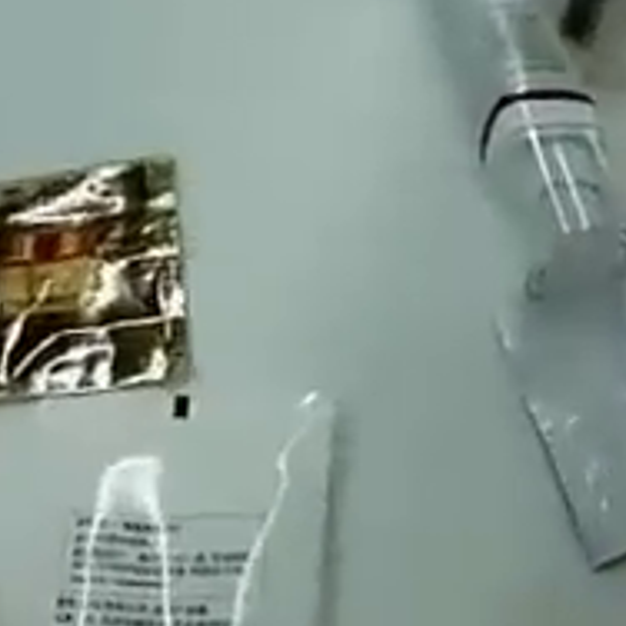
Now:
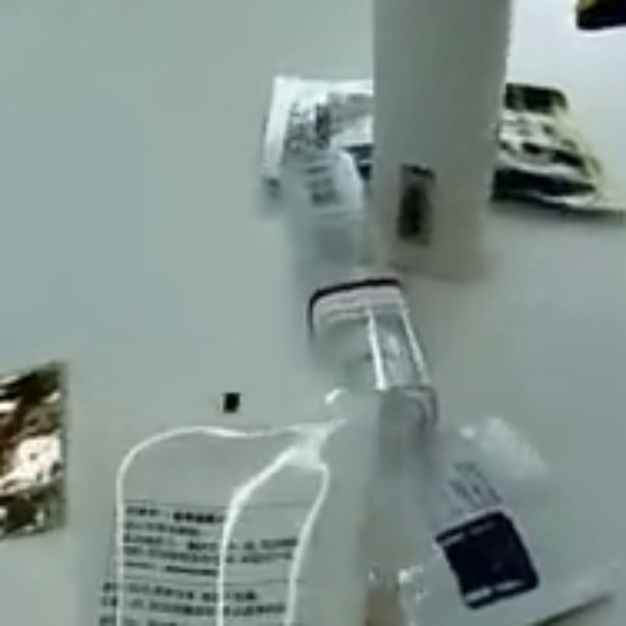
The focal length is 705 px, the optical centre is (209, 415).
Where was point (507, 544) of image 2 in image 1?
out of view
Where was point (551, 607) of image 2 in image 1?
out of view
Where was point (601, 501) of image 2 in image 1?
out of view
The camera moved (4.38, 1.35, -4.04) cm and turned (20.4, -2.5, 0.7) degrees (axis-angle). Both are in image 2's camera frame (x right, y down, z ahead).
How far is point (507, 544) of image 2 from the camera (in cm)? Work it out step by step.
Same point in image 1: out of view, so can't triangulate
Depth by eye ≈ 16.6 cm
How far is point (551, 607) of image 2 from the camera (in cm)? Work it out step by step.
Same point in image 1: out of view, so can't triangulate
Depth by eye ≈ 15.3 cm
